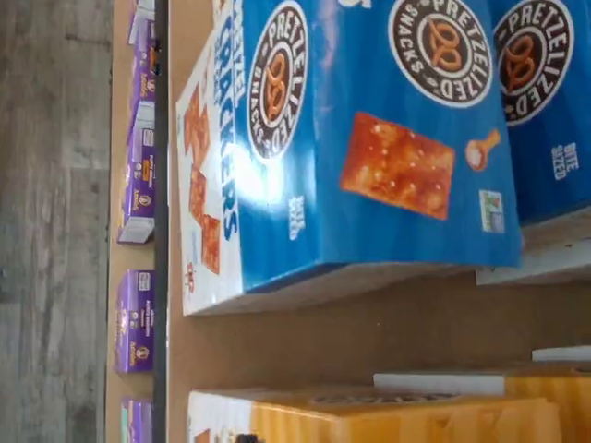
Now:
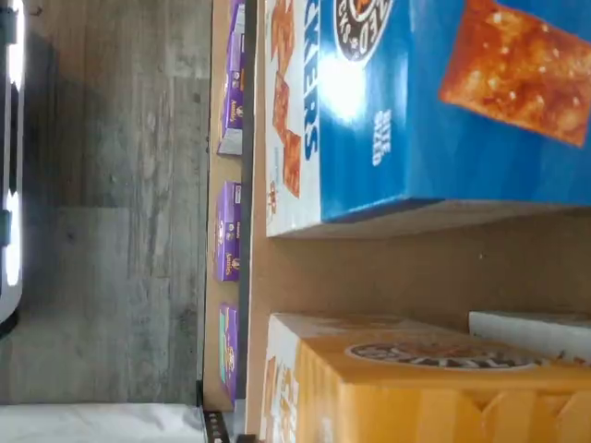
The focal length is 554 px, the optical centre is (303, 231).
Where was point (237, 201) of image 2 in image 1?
[142, 288]
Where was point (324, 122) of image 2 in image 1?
[242, 207]
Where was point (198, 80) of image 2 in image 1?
[96, 171]
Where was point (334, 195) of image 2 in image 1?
[255, 267]
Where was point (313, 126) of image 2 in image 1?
[232, 211]
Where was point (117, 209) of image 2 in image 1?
[8, 306]
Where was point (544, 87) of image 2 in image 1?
[414, 177]
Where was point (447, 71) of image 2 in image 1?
[344, 166]
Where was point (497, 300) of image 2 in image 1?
[396, 362]
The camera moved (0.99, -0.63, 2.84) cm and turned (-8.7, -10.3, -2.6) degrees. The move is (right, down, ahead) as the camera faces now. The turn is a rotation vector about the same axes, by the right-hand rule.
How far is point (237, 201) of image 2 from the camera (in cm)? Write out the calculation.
Same point in image 1: (142, 288)
Lens distortion: small
Without the rotation = (142, 288) rotated by (8.7, 10.3, 2.6) degrees = (246, 198)
Parallax in x = 246 - 237 = 9 px, too small to triangulate
Depth by eye ~ 77.2 cm
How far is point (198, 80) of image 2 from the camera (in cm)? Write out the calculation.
Same point in image 1: (96, 171)
Lens distortion: small
Without the rotation = (96, 171) rotated by (8.7, 10.3, 2.6) degrees = (204, 82)
Parallax in x = 204 - 198 = 6 px, too small to triangulate
Depth by eye ~ 104.0 cm
